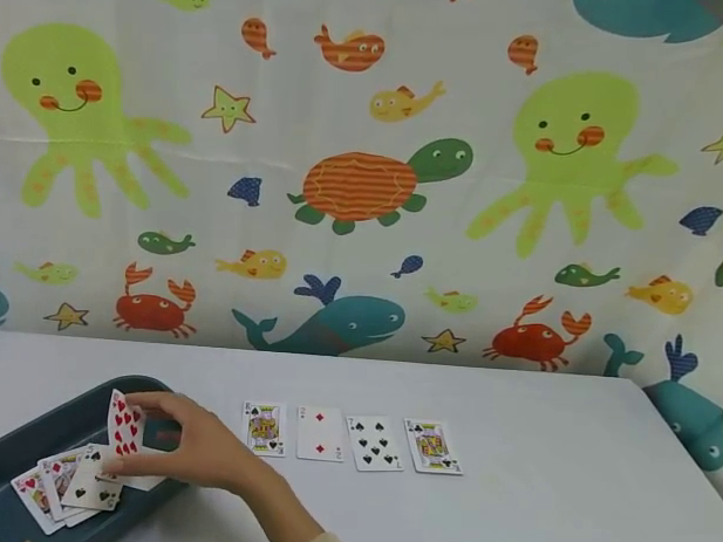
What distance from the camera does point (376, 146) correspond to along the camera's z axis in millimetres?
693

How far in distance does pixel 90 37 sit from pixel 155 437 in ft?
1.667

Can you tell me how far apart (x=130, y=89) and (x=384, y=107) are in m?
0.307

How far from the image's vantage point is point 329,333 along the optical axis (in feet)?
2.892

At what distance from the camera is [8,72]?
588 mm

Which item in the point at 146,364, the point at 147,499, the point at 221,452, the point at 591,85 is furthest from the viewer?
the point at 146,364

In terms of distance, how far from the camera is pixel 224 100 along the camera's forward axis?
638 millimetres

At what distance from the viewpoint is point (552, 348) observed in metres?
0.934

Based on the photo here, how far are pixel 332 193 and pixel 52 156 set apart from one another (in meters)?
0.369

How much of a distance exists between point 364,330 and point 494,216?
27.4 cm

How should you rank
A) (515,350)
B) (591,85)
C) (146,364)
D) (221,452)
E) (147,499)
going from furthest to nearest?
(515,350) > (146,364) > (591,85) > (147,499) > (221,452)

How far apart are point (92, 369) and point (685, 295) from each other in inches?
32.95

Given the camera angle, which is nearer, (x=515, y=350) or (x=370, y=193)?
(x=370, y=193)

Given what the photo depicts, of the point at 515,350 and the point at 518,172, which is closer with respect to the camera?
the point at 518,172

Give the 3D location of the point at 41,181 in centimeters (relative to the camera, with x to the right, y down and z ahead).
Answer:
(-42.2, -13.3, 67.0)

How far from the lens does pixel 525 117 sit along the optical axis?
2.283 ft

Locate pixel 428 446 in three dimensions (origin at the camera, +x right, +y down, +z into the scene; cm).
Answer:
(8.1, 24.2, 70.3)

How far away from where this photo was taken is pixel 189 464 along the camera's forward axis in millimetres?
459

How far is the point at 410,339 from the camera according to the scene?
0.913 meters

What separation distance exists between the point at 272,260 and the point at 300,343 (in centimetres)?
18.4

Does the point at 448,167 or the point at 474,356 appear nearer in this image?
the point at 448,167

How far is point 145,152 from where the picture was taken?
2.223 ft

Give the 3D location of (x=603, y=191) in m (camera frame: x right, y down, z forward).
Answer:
(0.305, -0.114, 0.771)
